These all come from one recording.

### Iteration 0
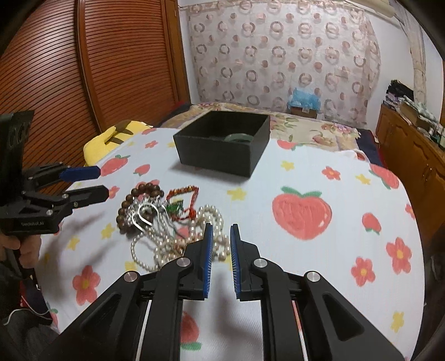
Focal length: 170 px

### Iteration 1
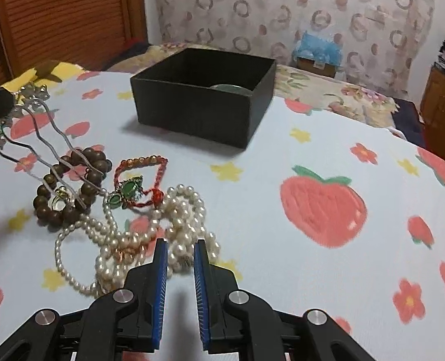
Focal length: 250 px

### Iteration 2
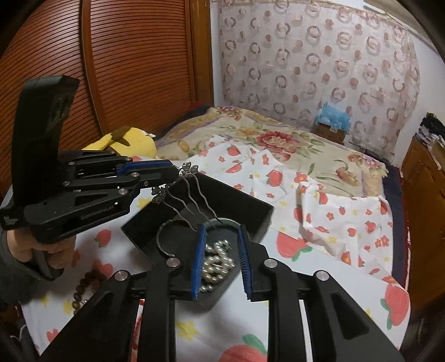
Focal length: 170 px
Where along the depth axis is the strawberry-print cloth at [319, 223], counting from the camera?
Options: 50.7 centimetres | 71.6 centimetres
50.7 centimetres
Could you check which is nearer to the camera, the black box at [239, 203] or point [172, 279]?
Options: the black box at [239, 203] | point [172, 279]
point [172, 279]
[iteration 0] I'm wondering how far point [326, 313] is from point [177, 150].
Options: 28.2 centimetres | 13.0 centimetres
28.2 centimetres
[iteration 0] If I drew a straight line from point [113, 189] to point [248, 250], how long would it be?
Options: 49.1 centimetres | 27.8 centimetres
27.8 centimetres
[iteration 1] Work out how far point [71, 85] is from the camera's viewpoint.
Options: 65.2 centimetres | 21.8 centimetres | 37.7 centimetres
37.7 centimetres
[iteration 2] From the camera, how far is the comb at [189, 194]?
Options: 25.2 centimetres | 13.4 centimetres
25.2 centimetres
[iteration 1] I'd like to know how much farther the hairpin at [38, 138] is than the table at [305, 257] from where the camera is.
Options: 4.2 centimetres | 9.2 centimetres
9.2 centimetres
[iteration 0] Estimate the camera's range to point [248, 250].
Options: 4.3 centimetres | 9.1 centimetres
9.1 centimetres
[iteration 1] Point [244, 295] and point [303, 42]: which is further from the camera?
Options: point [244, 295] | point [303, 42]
point [303, 42]
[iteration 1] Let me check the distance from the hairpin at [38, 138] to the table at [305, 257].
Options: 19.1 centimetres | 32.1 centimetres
32.1 centimetres
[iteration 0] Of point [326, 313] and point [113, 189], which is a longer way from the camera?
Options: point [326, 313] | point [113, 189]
point [113, 189]
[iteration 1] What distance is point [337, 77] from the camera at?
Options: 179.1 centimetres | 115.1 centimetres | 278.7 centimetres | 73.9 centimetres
179.1 centimetres
